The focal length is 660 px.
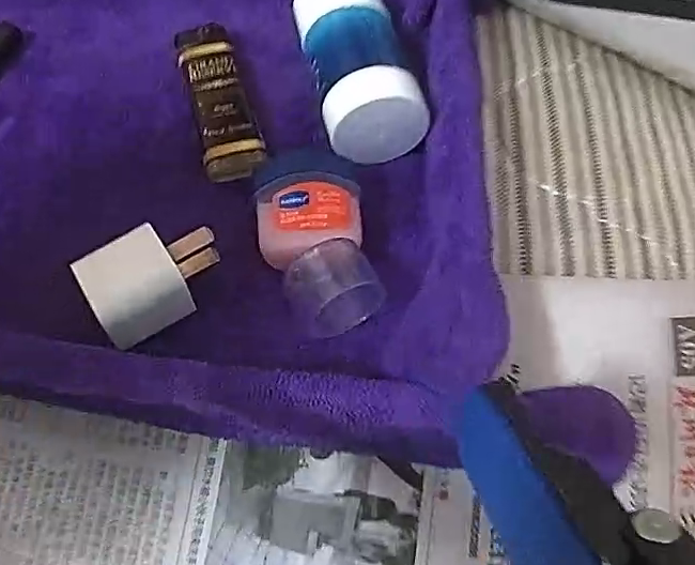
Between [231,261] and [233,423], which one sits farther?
[231,261]

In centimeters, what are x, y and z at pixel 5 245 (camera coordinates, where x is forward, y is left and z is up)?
(22.0, 12.5, 1.2)

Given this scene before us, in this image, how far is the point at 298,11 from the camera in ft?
0.79

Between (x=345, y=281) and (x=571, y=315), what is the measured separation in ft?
0.27

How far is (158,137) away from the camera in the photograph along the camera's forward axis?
0.795ft

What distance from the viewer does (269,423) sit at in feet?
0.58

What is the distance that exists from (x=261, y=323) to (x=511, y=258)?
3.50 inches

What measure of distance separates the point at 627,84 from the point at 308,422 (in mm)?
205

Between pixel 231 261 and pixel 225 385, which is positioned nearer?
pixel 225 385

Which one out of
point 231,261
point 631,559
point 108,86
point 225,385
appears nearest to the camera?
point 631,559

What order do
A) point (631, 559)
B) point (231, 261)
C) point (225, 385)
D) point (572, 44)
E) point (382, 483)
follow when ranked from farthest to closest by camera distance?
point (572, 44) > point (231, 261) > point (382, 483) > point (225, 385) > point (631, 559)

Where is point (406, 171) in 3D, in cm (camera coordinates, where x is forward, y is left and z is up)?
(23.4, -2.2, 3.9)

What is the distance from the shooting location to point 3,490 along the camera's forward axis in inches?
7.20

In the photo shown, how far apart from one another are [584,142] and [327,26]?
112 millimetres

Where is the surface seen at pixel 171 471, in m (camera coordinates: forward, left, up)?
(0.190, 0.052, -0.059)

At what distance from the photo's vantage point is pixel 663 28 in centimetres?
23.5

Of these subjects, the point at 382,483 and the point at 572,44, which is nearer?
the point at 382,483

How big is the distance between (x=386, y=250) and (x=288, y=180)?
41 mm

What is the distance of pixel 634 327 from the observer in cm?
20.7

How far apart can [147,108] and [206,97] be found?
29 mm

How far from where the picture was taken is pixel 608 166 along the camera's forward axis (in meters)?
0.24

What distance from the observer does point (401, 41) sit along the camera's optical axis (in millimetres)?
252

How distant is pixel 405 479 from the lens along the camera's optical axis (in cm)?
19.0
